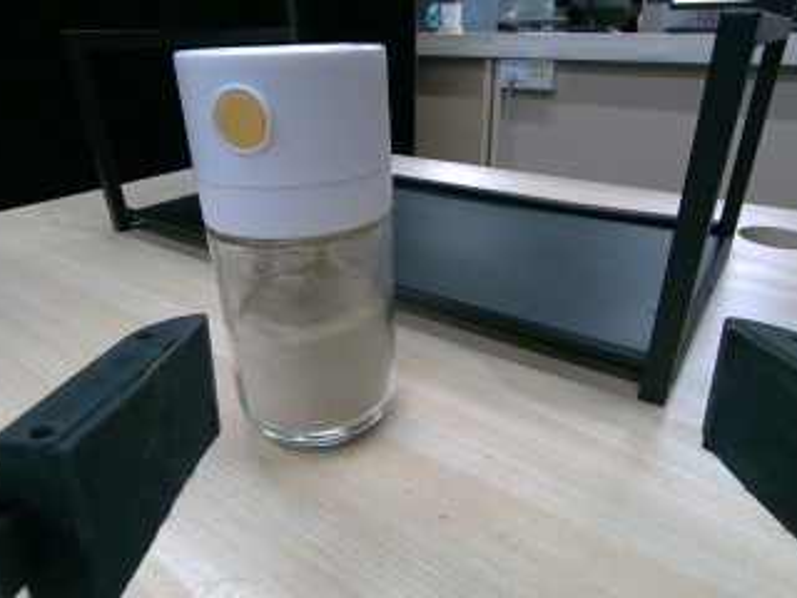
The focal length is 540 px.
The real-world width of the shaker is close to six centimetres.
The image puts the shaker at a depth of fourteen centimetres.
